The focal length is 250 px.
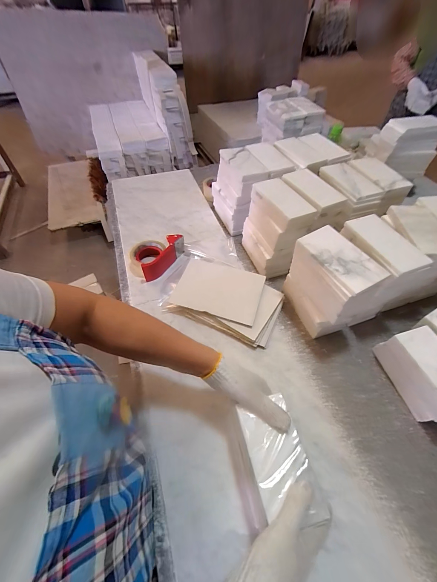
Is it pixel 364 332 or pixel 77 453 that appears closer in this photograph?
pixel 77 453

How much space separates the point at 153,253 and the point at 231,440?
1.629 feet

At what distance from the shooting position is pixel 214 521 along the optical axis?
1.229 ft

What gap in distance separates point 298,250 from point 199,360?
0.959ft

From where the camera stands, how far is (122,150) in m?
1.669

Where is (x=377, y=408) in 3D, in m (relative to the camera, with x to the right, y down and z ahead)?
(0.306, 0.227, 0.485)

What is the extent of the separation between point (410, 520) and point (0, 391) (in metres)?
0.571

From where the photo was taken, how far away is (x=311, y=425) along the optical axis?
45.2cm

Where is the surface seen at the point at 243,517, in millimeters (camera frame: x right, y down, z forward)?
(37, 336, 372)

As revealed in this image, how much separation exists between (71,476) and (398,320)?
0.702 meters

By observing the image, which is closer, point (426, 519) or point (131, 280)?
point (426, 519)

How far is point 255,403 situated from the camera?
0.357m

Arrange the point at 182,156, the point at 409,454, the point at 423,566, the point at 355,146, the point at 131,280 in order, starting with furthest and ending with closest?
the point at 182,156 > the point at 355,146 > the point at 131,280 > the point at 409,454 > the point at 423,566

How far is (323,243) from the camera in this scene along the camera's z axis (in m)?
0.473

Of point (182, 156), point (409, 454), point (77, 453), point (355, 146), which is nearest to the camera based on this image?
point (77, 453)

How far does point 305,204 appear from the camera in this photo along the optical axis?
55.1 centimetres

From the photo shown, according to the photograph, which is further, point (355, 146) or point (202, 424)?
point (355, 146)

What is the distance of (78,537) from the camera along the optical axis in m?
0.158

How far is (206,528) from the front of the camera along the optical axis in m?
0.371

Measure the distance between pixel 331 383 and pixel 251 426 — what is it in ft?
0.787

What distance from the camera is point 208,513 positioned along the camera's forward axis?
38.0 cm

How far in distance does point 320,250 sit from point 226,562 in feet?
1.635

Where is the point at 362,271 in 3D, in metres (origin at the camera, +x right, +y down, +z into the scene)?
(0.246, -0.034, 0.429)
